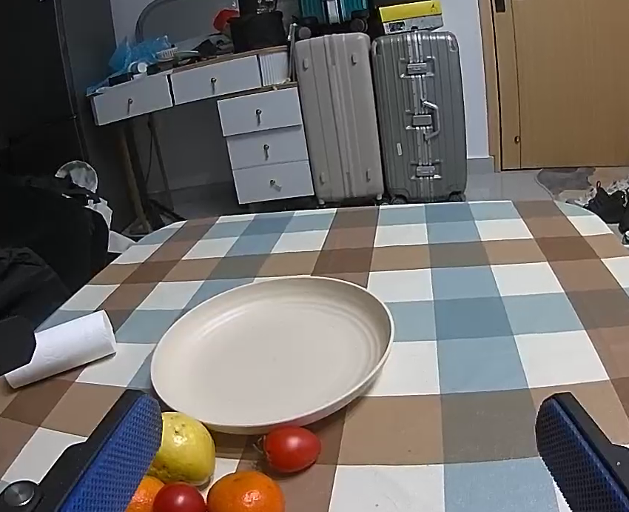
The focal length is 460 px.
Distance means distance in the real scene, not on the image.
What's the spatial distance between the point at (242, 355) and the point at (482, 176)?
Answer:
Approximately 7.1 ft.
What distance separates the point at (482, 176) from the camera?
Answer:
Approximately 7.4 ft.
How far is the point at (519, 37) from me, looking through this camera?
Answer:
Approximately 6.6 ft.
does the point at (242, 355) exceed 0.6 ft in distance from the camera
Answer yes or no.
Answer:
Yes.
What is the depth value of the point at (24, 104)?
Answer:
Approximately 6.2 ft.
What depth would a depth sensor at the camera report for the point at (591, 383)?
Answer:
Approximately 0.9 ft.
